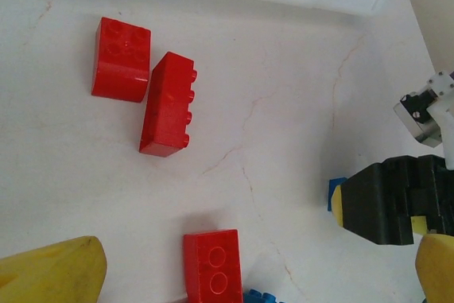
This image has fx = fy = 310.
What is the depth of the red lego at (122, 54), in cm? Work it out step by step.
Real span ≈ 4.9 cm
Edges: (119, 99), (125, 23)
Span in pixels = √((125 - 119)² + (99 - 23)²) = 76 px
Distance from the camera = focal length × real span / span in pixels = 310 × 4.9 / 76 = 20.0 cm
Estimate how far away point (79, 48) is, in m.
0.202
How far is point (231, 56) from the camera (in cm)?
27.6
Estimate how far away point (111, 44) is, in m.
0.195
